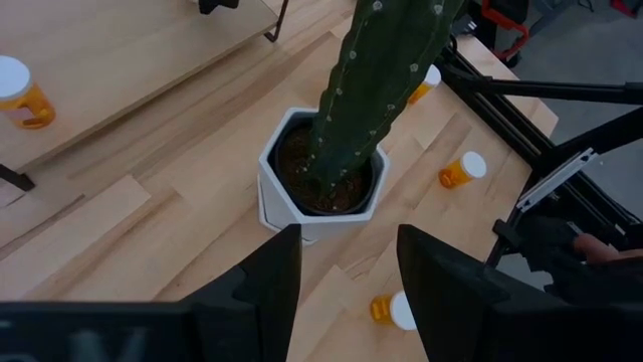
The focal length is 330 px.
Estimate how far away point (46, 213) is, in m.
0.365
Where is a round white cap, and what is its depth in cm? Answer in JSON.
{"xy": [400, 308], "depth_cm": 39.6}
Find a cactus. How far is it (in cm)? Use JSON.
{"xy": [396, 39], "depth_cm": 18.4}
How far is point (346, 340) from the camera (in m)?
0.429
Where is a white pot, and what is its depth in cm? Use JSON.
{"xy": [336, 225], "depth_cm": 34.3}
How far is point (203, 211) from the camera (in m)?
0.422
